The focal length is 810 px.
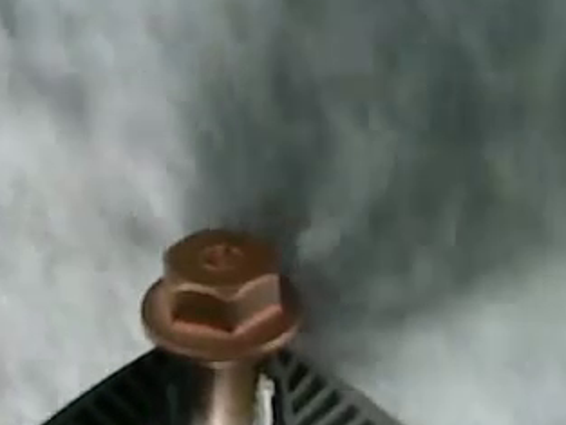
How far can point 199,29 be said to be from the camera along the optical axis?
0.349 ft

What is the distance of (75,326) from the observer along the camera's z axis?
0.127 meters

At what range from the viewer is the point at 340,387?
11.1 cm

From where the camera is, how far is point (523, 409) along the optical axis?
12.8 cm

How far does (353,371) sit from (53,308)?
0.048 meters

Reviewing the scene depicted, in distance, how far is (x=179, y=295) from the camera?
10.8 cm

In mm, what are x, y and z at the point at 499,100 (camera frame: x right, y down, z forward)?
(28, -14, 108)

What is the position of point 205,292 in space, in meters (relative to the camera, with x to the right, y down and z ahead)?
(-0.010, 0.010, 0.106)

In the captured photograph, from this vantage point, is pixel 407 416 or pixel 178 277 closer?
pixel 178 277

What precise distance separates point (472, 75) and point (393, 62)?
0.033 ft

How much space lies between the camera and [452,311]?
121mm

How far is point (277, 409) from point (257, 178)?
0.106 feet

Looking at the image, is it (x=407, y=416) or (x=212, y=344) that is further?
(x=407, y=416)

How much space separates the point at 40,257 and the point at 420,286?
0.057m

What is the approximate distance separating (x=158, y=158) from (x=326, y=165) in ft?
0.077

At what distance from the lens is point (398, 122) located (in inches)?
4.33

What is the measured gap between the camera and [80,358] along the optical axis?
0.130m

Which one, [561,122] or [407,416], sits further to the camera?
[407,416]

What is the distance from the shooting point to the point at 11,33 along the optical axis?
10.8 centimetres

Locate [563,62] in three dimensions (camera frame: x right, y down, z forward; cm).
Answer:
(3.5, -1.9, 10.6)

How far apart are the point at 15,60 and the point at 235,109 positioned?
0.101 feet
